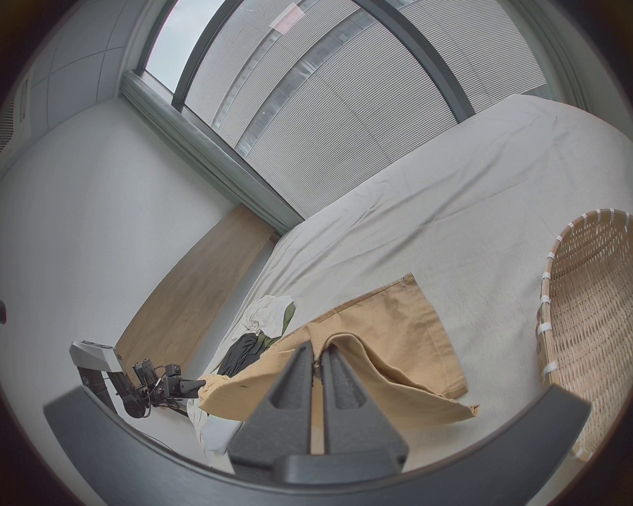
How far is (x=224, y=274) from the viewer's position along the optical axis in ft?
3.479

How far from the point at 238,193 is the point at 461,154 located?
4.631 feet

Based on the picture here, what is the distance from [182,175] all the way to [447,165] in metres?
1.746

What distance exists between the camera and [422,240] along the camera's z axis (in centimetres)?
35.3

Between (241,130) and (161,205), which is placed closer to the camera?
(161,205)

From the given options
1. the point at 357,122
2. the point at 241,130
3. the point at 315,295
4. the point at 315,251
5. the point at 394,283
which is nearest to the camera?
the point at 394,283

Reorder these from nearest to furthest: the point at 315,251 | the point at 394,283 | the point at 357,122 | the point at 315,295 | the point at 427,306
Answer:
the point at 427,306, the point at 394,283, the point at 315,295, the point at 315,251, the point at 357,122

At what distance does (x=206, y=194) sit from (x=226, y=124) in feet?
1.971

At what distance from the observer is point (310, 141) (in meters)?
1.028

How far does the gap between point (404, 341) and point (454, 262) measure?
0.172m

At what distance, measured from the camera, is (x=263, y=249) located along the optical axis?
4.694 feet

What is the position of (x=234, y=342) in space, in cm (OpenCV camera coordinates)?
(-32.4, 35.5, 59.8)

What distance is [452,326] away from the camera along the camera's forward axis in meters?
0.199

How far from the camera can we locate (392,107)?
0.749m

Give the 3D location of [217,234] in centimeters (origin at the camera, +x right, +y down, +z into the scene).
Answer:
(-71.1, -13.8, 113.3)

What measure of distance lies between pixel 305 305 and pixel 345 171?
3.137ft

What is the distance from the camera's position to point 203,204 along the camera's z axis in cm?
120.3

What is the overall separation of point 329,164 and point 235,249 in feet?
2.963

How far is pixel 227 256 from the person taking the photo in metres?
1.123

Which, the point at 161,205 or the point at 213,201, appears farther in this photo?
the point at 213,201

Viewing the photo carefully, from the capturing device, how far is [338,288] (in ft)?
1.536

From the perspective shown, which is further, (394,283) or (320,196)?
(320,196)

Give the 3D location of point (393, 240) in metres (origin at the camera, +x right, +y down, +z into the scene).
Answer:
(0.205, -0.036, 0.425)
